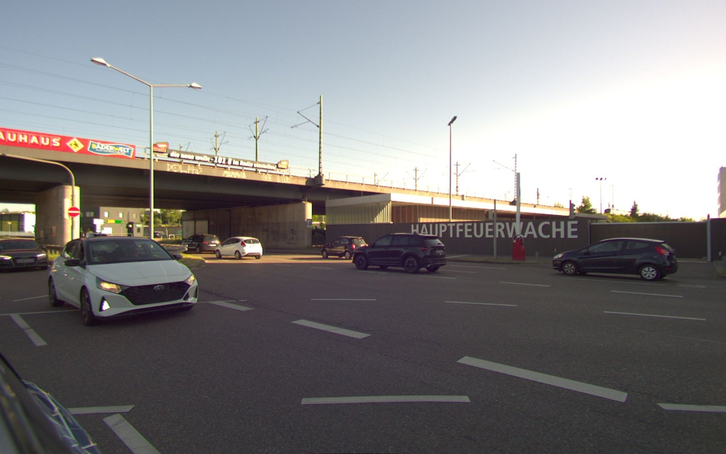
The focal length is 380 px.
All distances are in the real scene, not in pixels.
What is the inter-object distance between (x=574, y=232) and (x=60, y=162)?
110 feet

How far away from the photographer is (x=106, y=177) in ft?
93.8

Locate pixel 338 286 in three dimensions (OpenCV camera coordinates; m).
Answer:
(-0.53, 1.70, 10.92)

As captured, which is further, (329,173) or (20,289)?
(329,173)

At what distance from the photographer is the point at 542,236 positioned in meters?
24.3

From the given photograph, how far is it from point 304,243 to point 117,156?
59.6 ft

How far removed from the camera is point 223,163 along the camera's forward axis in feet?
106

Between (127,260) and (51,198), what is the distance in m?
27.2

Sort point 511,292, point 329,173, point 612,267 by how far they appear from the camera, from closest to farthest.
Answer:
point 511,292 < point 612,267 < point 329,173

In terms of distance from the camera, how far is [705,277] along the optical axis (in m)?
14.0

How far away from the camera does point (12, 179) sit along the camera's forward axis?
2510 cm

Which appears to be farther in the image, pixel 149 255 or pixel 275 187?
pixel 275 187

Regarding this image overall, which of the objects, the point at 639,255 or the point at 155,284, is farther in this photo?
the point at 639,255

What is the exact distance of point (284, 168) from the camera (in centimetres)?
3616

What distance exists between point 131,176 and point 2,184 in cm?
847

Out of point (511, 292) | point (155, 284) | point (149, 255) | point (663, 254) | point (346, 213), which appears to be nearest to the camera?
point (155, 284)

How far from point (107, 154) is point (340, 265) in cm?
1949

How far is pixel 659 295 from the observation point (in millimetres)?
9214

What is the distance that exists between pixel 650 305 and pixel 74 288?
1097 cm

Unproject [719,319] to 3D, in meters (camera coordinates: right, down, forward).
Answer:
(6.15, 1.54, 6.41)

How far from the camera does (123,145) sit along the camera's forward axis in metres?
27.4

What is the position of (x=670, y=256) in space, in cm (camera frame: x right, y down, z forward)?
(1033, 99, 1244)

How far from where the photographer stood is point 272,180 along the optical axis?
1397 inches
